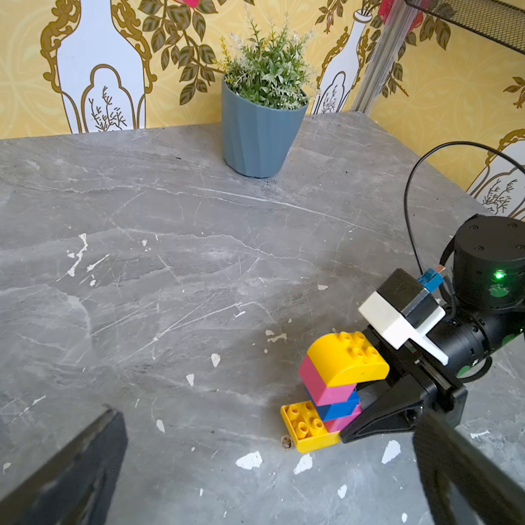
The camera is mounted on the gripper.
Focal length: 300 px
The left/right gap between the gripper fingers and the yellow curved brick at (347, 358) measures 58 mm right.
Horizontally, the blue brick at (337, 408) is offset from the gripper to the right.
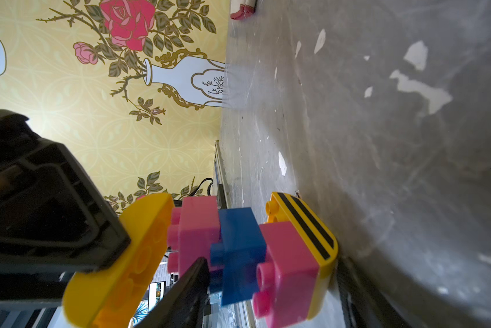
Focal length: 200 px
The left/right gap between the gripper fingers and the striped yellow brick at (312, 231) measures 18 mm right.
